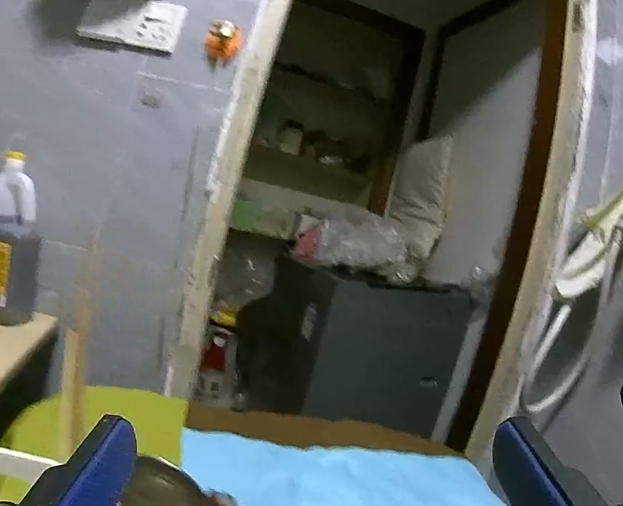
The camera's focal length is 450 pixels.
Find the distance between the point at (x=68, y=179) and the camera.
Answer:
Around 0.634 m.
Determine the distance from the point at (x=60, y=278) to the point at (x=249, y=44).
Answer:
Around 0.496 m.
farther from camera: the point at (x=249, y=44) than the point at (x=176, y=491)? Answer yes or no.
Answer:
Yes.
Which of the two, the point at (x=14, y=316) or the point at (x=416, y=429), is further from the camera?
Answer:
The point at (x=416, y=429).
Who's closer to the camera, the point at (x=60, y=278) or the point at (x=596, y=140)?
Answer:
The point at (x=60, y=278).
